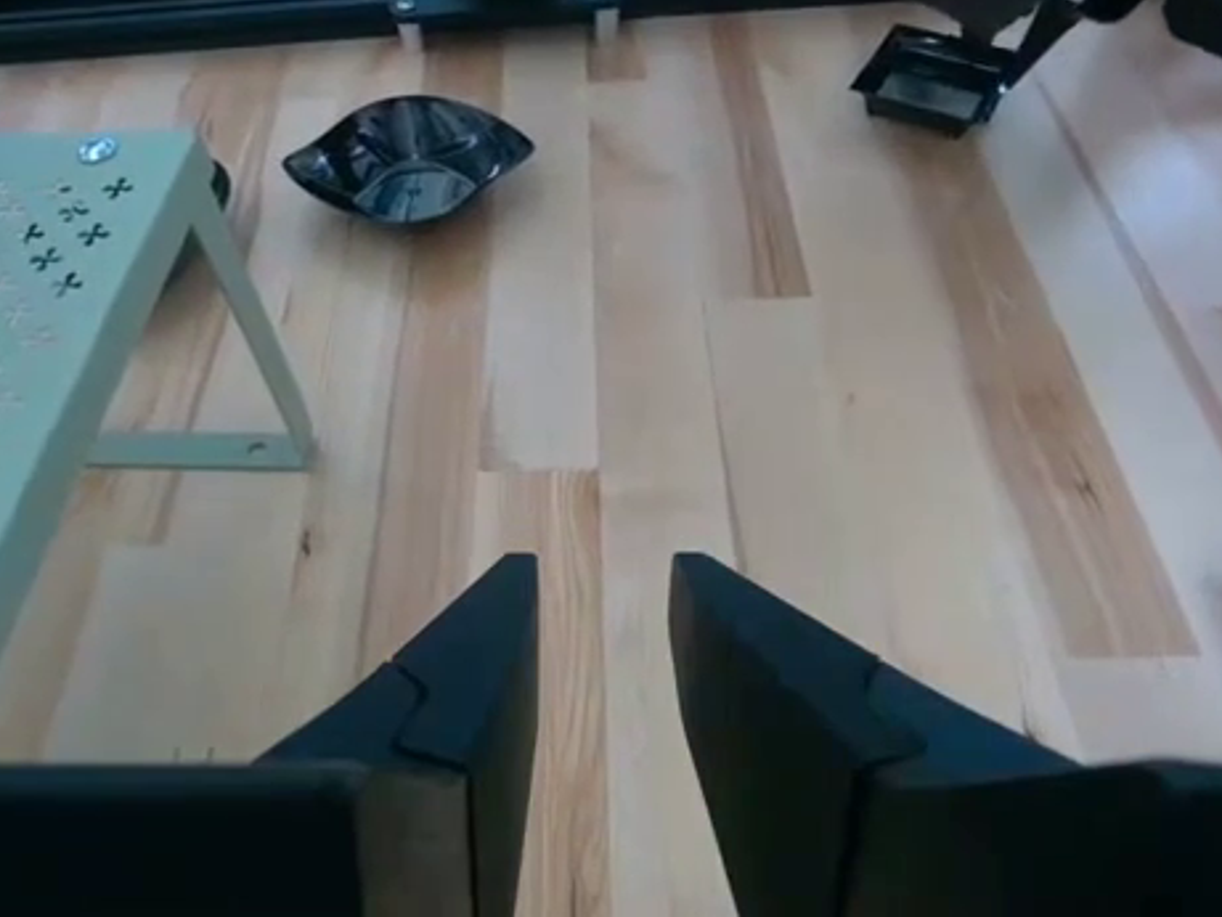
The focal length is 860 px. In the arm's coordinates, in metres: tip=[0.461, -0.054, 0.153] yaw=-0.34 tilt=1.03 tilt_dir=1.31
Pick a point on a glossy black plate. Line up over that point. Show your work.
Glossy black plate: at (422, 149)
Spot straight below the gripper: (646, 878)
Error right in the image ~ -0.075 m
Error up in the image ~ 0.294 m
Image right, in the arm's axes = (cos(yaw), sin(yaw)) = (cos(-0.34), sin(-0.34)) = (0.943, -0.333)
Image up, in the arm's axes = (-sin(yaw), cos(yaw)) = (0.333, 0.943)
Move = error right * image right + error up * image up = -0.075 * (0.943, -0.333) + 0.294 * (0.333, 0.943) = (0.027, 0.302) m
Goal = tip + move = (0.461, -0.054) + (0.027, 0.302) = (0.488, 0.248) m
Length of the move = sqrt(0.027**2 + 0.302**2) = 0.303 m
Lined up before moving (within 0.02 m)? 0.303 >= 0.02, so no
